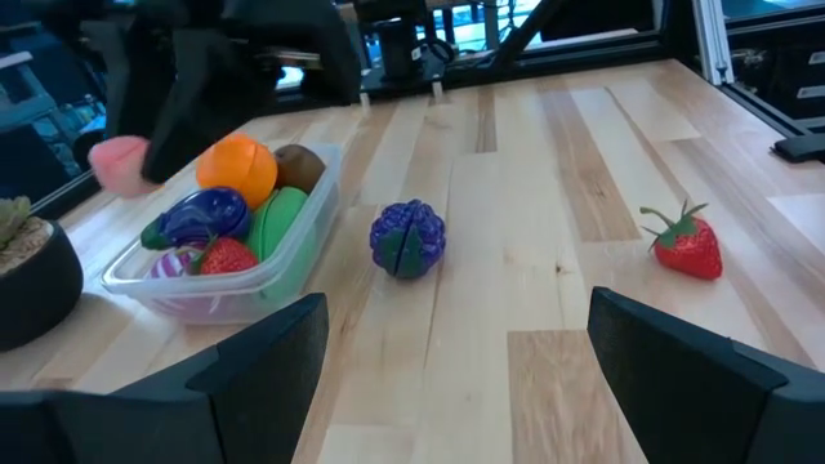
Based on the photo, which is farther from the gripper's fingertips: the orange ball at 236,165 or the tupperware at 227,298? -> the orange ball
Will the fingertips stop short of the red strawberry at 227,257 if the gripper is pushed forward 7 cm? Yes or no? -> yes
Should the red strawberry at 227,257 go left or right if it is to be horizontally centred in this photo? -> right
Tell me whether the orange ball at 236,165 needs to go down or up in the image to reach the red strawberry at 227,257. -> down
